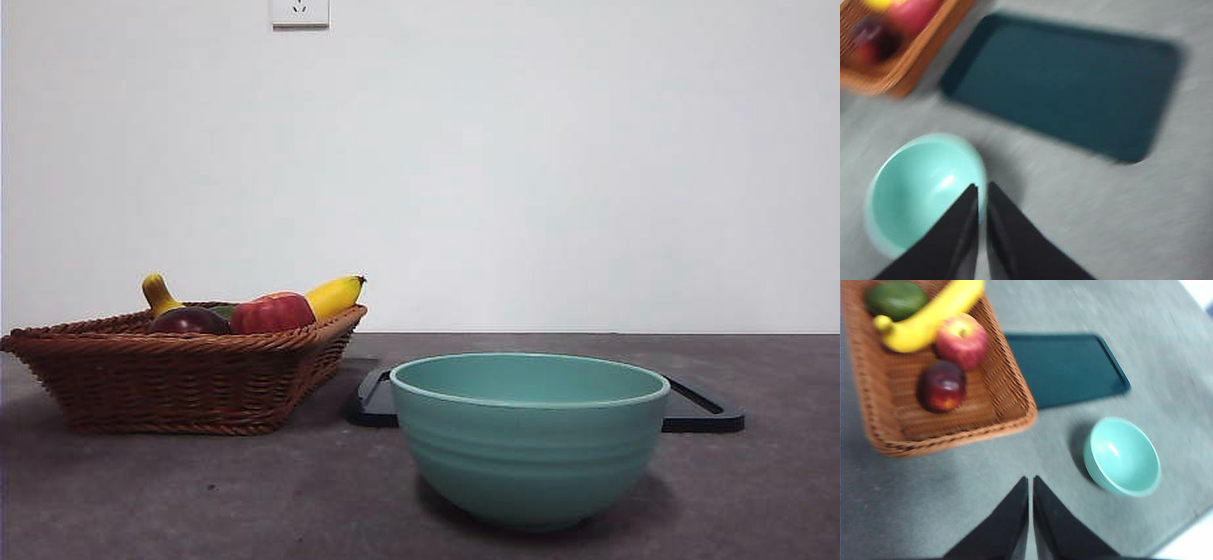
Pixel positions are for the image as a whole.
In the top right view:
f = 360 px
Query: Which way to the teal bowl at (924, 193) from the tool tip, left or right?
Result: Left
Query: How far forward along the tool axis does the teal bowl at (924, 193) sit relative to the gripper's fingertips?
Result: Around 0.235 m
